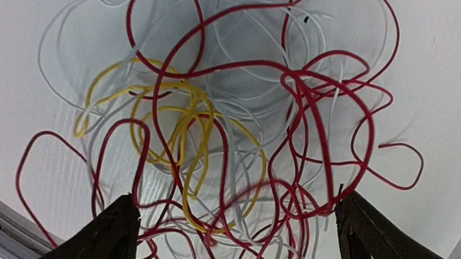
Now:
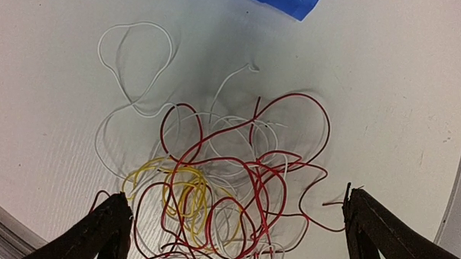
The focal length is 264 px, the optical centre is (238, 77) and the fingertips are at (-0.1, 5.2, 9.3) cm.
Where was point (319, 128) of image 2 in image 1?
[381, 30]
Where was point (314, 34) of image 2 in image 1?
out of view
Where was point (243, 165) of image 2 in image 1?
[270, 82]
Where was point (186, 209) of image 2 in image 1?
[182, 154]
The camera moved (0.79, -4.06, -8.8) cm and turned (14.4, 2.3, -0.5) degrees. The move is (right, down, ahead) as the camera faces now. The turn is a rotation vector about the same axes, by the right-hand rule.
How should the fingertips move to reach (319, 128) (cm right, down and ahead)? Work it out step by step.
Same point in image 1: (381, 30)
Lens distortion: too large to triangulate
Estimated depth ≈ 25.2 cm
Right of the camera ≈ 8.2 cm
Down from the camera ≈ 5.1 cm
Offset = (right, down, depth) - fingertips = (8.2, 5.1, 25.2) - (-0.1, 5.2, 9.3) = (8.3, -0.1, 15.9) cm
Between the fingers? no
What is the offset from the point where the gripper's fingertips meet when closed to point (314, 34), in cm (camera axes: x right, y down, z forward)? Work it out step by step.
Same point in image 1: out of view, so can't triangulate
Estimated depth ≈ 27.0 cm
Right of the camera ≈ 8.1 cm
Down from the camera ≈ -4.6 cm
Offset = (right, down, depth) - fingertips = (8.1, -4.6, 27.0) - (-0.1, 5.2, 9.3) = (8.2, -9.8, 17.7) cm
Between the fingers? no
